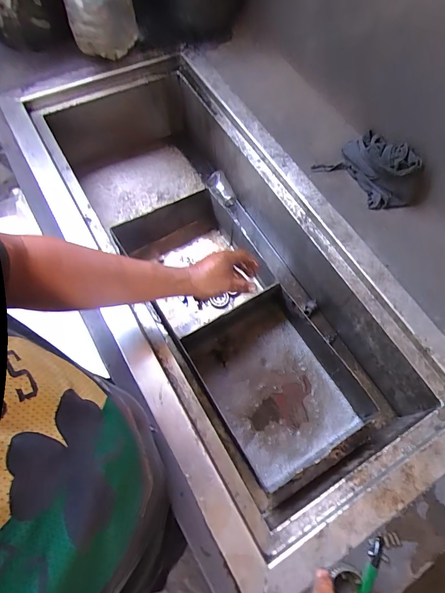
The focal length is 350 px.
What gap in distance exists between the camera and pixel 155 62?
1006mm

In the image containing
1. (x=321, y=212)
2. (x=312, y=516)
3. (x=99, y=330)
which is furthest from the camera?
(x=321, y=212)

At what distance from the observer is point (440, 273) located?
2.263 ft

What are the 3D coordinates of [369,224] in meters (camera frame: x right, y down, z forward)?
(0.326, -0.158, 0.759)

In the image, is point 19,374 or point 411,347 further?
point 411,347

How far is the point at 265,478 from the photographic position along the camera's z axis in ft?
2.290

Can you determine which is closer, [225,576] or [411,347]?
[225,576]

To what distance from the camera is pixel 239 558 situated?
19.20 inches

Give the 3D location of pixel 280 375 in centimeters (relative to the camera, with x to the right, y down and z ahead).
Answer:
(13.7, 18.6, 79.8)

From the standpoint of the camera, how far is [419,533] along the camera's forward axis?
493 mm

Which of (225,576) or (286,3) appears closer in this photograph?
(225,576)

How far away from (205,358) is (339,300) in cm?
33.4

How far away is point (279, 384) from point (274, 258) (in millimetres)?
355

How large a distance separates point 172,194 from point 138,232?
192 millimetres

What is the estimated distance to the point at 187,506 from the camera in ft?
1.704

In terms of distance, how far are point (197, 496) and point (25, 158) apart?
2.651 feet

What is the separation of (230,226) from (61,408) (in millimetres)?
664

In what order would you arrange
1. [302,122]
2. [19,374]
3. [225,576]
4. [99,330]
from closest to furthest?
1. [19,374]
2. [225,576]
3. [99,330]
4. [302,122]

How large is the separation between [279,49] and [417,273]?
2.350ft

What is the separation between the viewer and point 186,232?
3.246ft

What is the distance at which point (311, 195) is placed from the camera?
79.5cm

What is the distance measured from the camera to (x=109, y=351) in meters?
0.637

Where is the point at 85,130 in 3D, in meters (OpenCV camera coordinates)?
(-0.369, -0.449, 1.011)
